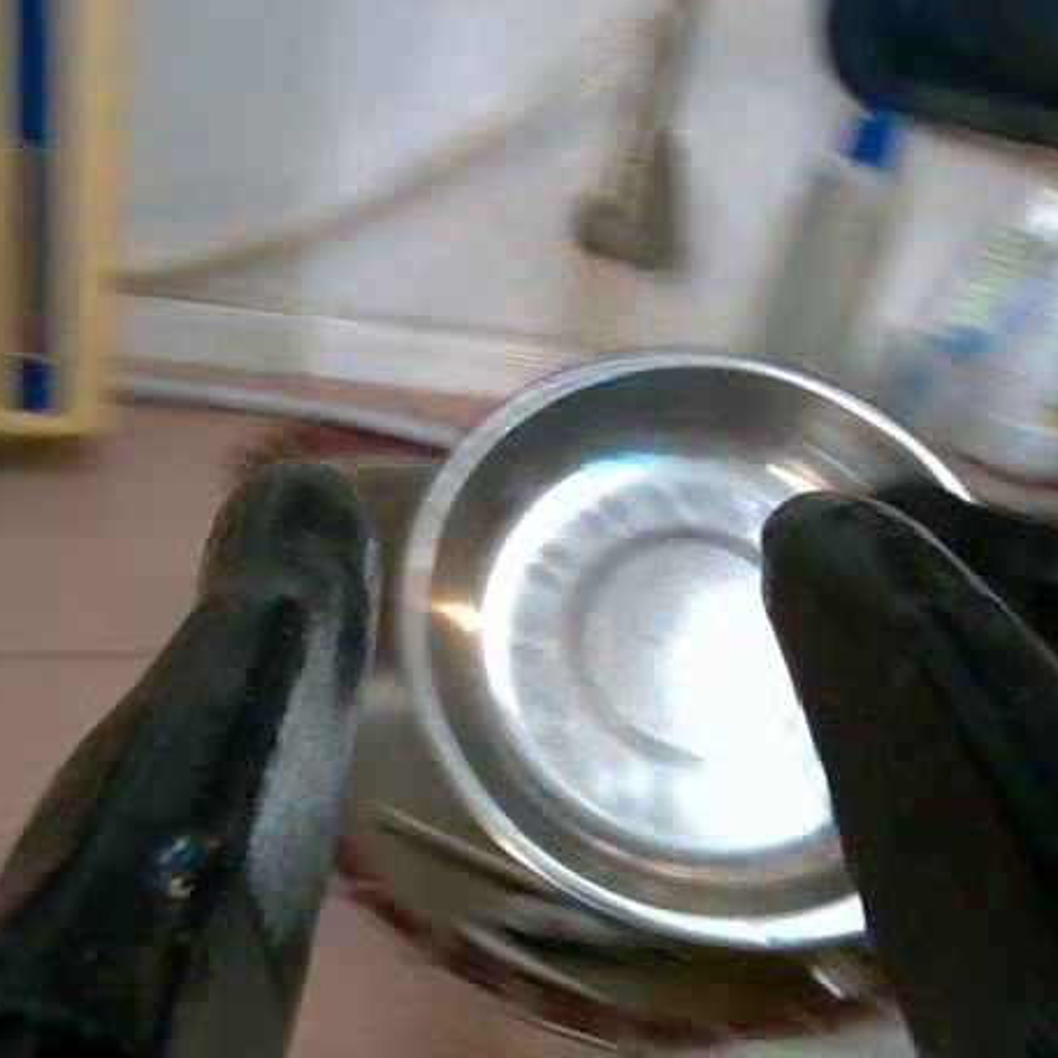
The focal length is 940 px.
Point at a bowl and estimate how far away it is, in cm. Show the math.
Pixel: (611, 715)
Edges: (596, 906), (720, 359)
Size in the image = sqrt((720 - 596)**2 + (906 - 359)**2) = 561 px
Actual size ~ 14.1 cm
Depth = focal length * actual size / size in the image = 940 * 14.1 / 561 = 23.6 cm
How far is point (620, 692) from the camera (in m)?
0.243
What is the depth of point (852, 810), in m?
0.082
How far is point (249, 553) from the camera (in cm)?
8.5
